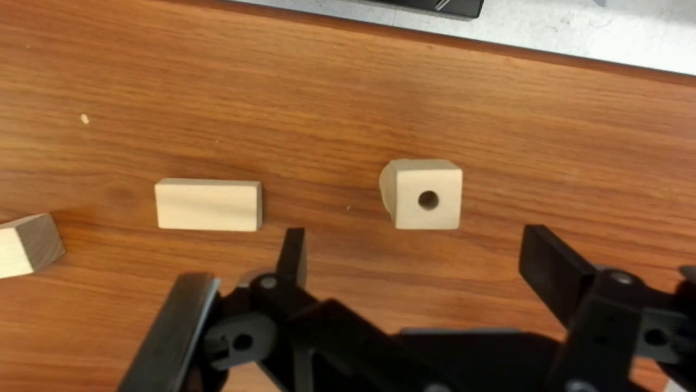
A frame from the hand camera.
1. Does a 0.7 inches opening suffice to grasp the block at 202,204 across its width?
No
